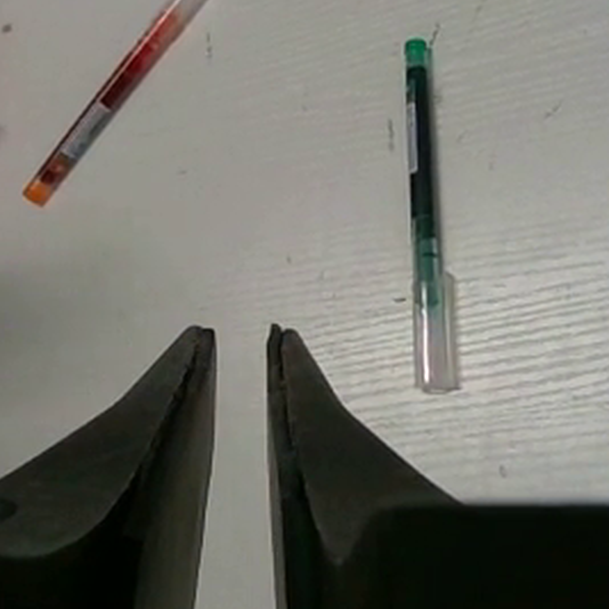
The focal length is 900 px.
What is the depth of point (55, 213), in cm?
42.7
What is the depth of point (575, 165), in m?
0.33
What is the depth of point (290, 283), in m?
0.37
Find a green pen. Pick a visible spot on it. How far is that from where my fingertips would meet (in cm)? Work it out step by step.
Where the fingertips would meet: at (240, 350), depth ≈ 14.9 cm
Green pen: at (432, 283), depth ≈ 33.8 cm
Ahead = object depth - fingertip depth = 33.8 - 14.9 = 18.9 cm
Right of the fingertips ≈ 6.4 cm
Down from the fingertips ≈ -0.4 cm
Straight-line distance = √(ahead² + right² + down²) = √(18.9² + 6.4² + (-0.4)²) = 20.0 cm
